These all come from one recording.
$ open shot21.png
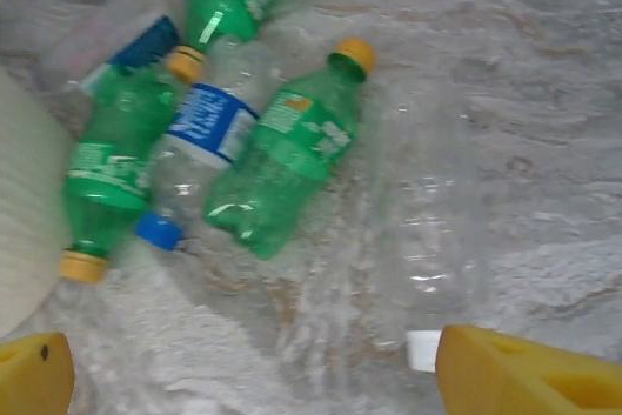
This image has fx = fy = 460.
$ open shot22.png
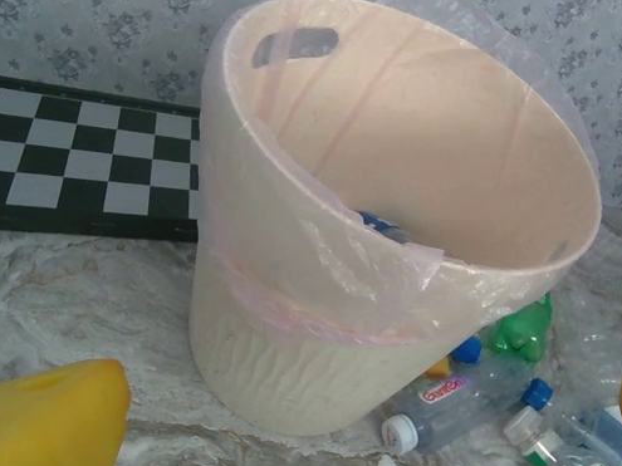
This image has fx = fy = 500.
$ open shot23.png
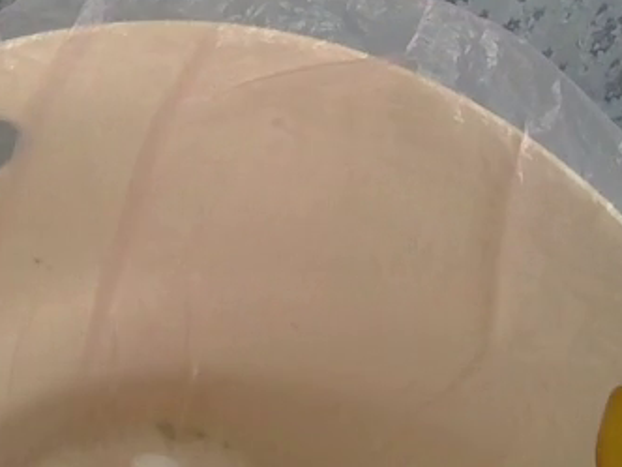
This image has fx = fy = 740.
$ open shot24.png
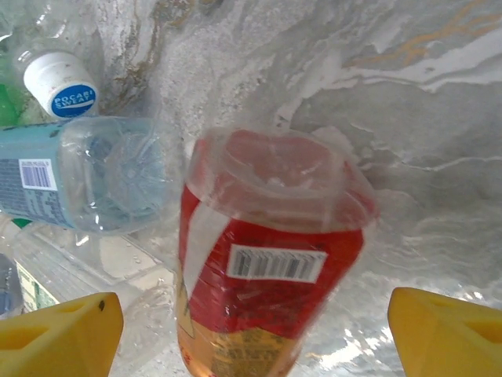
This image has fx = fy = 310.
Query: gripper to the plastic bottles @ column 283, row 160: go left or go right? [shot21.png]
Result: Right.
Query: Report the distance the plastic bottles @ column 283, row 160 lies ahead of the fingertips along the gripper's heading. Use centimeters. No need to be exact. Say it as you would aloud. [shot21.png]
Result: Nineteen centimetres.
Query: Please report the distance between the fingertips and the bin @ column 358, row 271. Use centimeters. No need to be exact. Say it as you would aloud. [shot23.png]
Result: Twenty-one centimetres.
